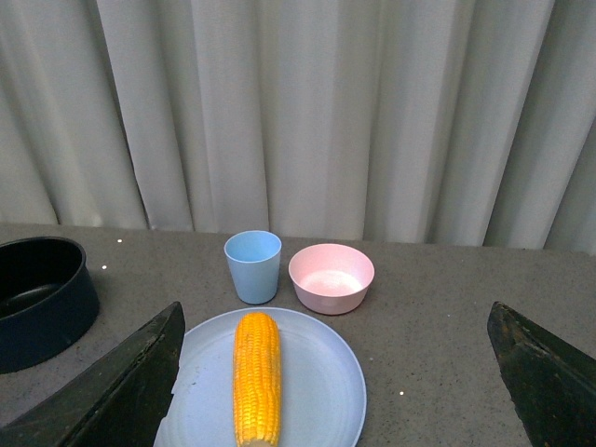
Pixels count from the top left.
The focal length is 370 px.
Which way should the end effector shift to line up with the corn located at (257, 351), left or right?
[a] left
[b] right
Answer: a
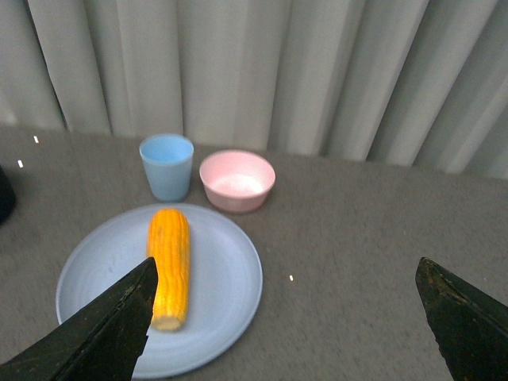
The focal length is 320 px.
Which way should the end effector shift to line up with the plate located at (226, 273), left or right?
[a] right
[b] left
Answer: b
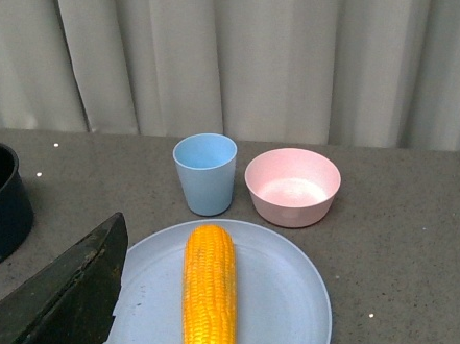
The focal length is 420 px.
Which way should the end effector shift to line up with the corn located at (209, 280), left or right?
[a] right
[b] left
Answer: b
